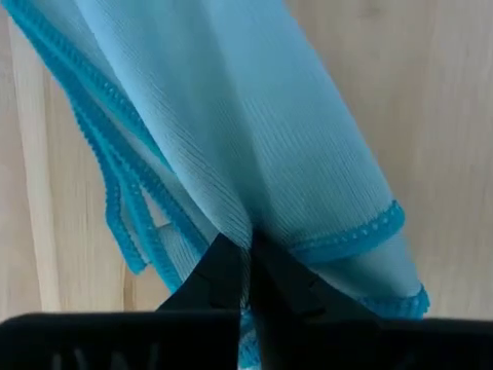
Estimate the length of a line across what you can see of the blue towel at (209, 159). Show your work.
Real span ≈ 8.1 cm
Opposite edges: (106, 209), (340, 97)
Apparent span = √((340 - 106)² + (209 - 97)²) = 259 px
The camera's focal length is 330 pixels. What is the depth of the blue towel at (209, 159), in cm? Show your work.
Depth = focal length · real span / apparent span = 330 · 8.1 / 259 = 10.3 cm
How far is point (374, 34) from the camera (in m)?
0.081
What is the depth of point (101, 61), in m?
0.102
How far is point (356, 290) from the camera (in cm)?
9.7
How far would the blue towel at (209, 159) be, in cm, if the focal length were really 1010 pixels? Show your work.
Depth = focal length · real span / apparent span = 1010 · 8.1 / 259 = 31.6 cm
